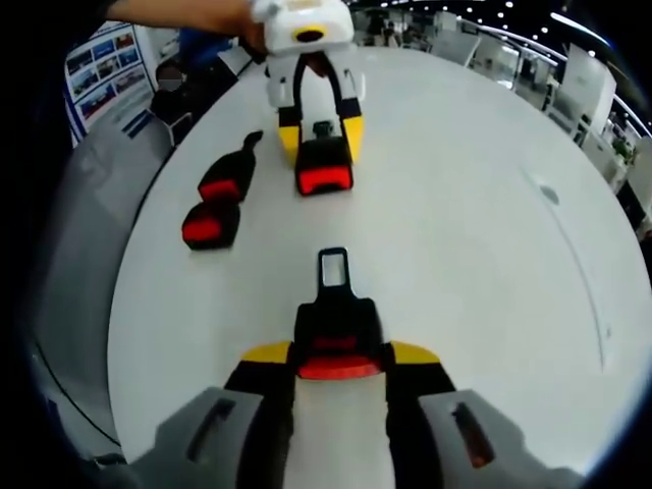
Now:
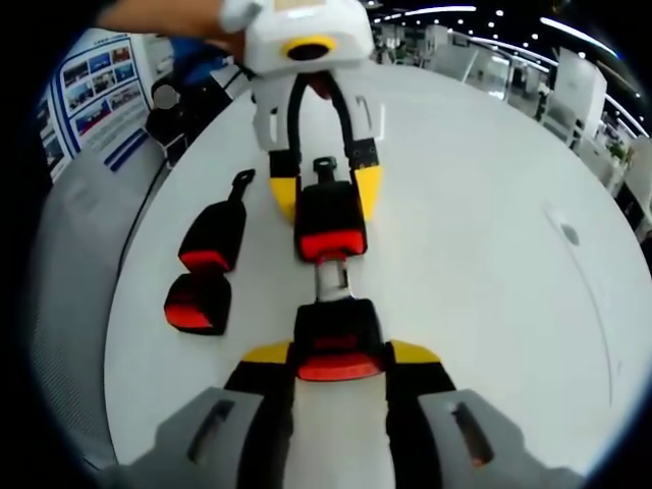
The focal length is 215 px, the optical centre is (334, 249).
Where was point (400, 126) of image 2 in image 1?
[394, 99]
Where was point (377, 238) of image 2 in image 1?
[363, 176]
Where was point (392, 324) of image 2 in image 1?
[372, 235]
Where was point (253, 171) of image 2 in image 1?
[261, 132]
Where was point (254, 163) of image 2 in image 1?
[262, 125]
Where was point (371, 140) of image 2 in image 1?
[355, 99]
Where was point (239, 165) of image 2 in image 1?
[249, 129]
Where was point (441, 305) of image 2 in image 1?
[415, 224]
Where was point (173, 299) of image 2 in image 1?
[191, 217]
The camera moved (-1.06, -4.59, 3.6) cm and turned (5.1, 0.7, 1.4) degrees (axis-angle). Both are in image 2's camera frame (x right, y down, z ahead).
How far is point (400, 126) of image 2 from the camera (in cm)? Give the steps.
In image 1: (394, 99)
Lens distortion: too large to triangulate
Depth ≈ 30.6 cm
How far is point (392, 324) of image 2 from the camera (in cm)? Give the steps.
In image 1: (372, 235)
Lens distortion: small
Without the rotation = (372, 235) rotated by (-5.1, -0.7, -1.4) degrees = (369, 253)
Parallax in y = 253 - 324 = -71 px
Pixels from centre = 253 - 249 = 4 px
Depth = (focal length × move down - pixels from centre × move ahead) / parallax = (215 × (-4.59) - 4 × 3.6) / (-71) = (-986.85 - 14.4) / (-71) = -1001.25 / (-71) = 14.1 cm
